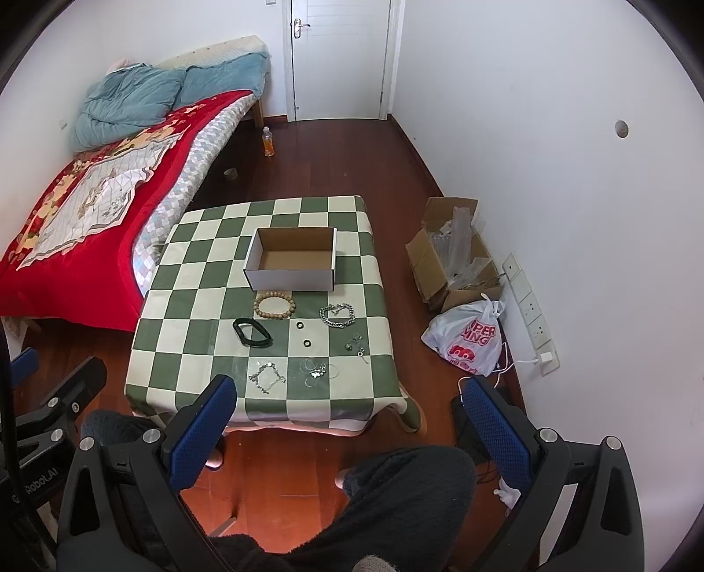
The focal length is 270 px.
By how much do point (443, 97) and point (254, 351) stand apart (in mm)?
1556

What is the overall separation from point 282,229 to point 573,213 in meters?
0.777

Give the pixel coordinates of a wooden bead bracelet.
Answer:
[274,306]

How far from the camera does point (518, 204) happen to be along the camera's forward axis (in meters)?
0.777

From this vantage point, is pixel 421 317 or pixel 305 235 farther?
pixel 421 317

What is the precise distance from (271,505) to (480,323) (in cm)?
89.7

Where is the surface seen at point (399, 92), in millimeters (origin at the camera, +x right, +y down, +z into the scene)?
(427, -1800, 1830)

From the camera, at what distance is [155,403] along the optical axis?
16.27 inches

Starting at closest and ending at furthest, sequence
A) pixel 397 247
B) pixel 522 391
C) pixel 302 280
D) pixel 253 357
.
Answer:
pixel 253 357 → pixel 302 280 → pixel 522 391 → pixel 397 247

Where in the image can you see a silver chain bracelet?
[338,315]

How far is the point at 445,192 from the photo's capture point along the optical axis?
1.371 meters

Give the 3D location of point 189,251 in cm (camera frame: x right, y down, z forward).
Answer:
(-42.8, -12.8, 62.6)

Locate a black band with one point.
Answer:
[251,331]

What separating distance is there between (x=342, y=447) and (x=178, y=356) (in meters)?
0.587

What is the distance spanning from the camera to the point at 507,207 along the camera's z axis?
849 mm

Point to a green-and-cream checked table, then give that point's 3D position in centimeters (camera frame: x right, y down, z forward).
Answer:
(194, 304), at (-35.1, 1.2, 54.0)

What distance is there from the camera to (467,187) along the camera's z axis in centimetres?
112.1

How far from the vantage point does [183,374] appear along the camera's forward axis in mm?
453

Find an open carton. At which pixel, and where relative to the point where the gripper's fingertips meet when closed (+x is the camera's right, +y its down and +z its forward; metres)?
(456,260), offset (0.447, -0.201, 0.952)

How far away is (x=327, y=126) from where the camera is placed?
2.079 meters

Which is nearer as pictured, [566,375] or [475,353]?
[566,375]

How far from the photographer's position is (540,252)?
70.5 centimetres

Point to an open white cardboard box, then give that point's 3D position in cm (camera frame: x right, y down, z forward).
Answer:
(293,262), at (-13.1, -8.4, 61.2)
